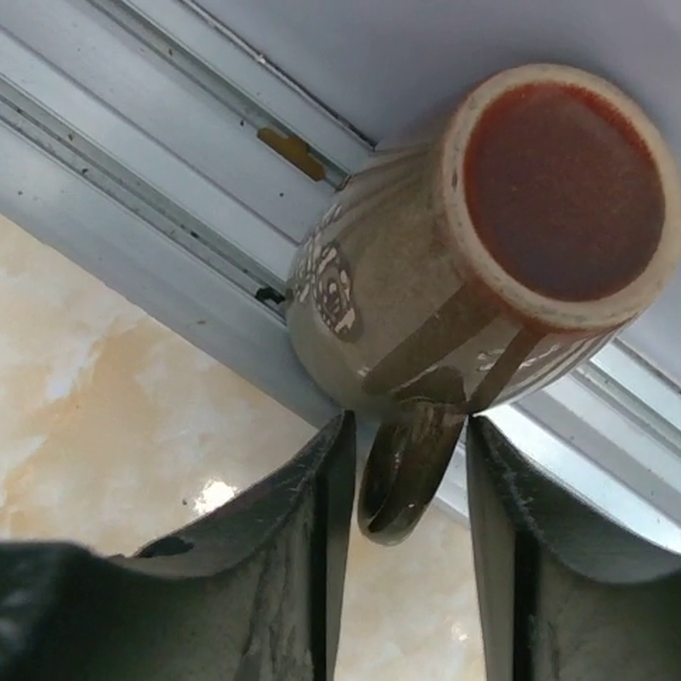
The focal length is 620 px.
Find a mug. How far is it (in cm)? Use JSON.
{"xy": [470, 270], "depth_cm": 8.7}
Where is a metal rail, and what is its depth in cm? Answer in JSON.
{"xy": [39, 128], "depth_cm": 15.2}
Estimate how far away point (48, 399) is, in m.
0.141
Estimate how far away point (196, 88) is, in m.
0.184
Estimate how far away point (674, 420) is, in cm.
21.9
